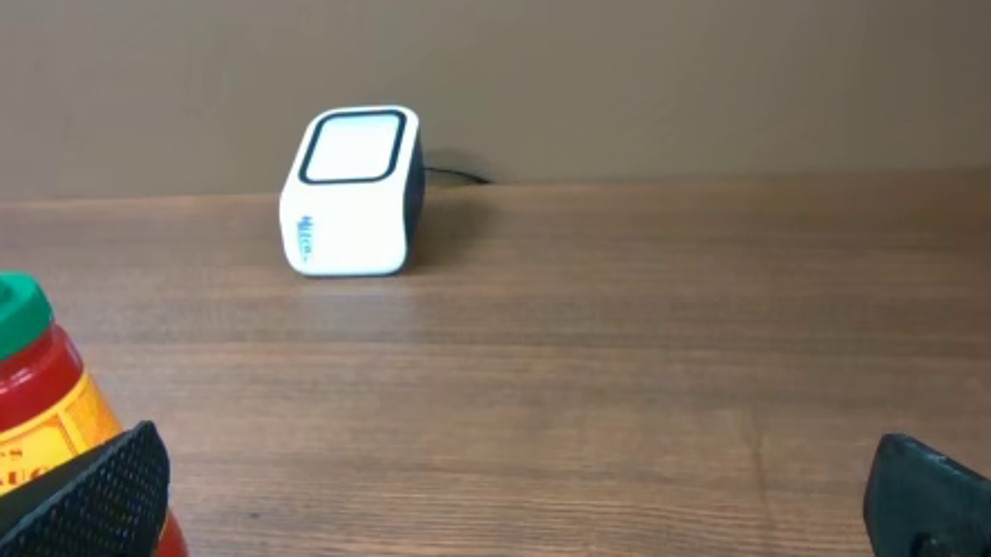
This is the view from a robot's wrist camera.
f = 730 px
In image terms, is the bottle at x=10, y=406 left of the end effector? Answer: Yes.
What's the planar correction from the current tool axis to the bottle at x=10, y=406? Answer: Move the gripper 0.149 m to the left and 0.070 m down.
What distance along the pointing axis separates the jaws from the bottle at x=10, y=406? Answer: Around 0.093 m to go.
